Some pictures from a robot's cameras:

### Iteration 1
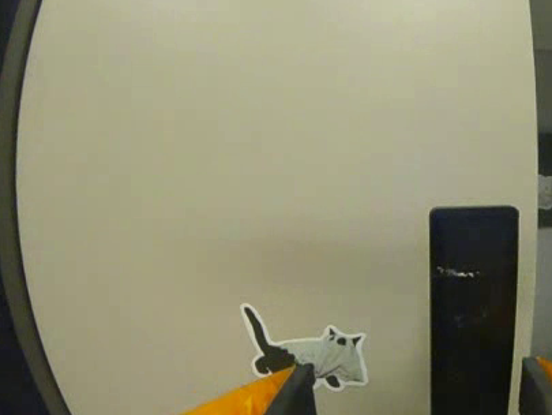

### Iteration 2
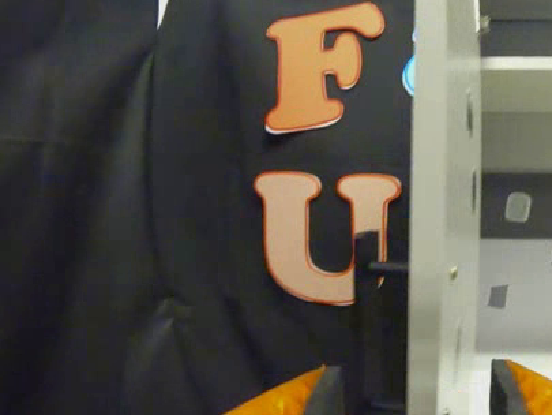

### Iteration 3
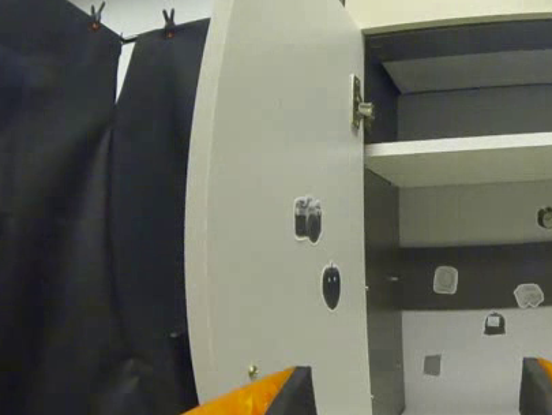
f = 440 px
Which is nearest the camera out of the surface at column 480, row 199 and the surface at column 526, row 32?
the surface at column 526, row 32
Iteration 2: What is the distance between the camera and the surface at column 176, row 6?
463 mm
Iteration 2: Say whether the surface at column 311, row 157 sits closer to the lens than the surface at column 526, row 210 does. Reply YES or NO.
NO
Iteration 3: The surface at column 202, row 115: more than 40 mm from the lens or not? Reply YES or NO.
YES
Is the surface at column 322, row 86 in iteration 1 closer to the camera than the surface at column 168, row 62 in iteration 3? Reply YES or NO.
YES
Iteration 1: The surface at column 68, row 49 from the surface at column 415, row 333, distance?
224 mm
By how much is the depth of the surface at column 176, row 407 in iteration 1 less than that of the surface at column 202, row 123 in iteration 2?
258 mm
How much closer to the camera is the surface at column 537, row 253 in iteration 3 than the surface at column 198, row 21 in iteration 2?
206 mm
